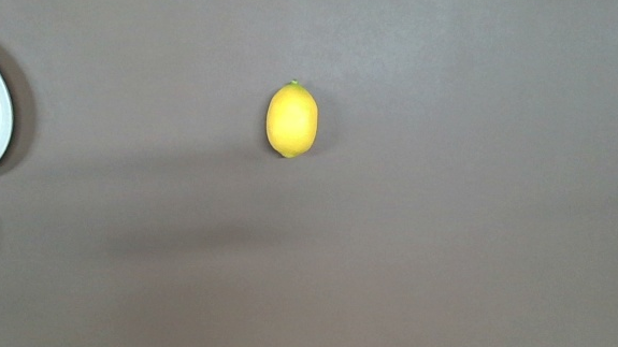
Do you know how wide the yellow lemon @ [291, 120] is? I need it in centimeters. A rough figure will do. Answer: 6 cm
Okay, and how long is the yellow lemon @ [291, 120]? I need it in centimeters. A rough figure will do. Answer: 9 cm
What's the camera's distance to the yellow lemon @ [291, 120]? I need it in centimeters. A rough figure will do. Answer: 49 cm
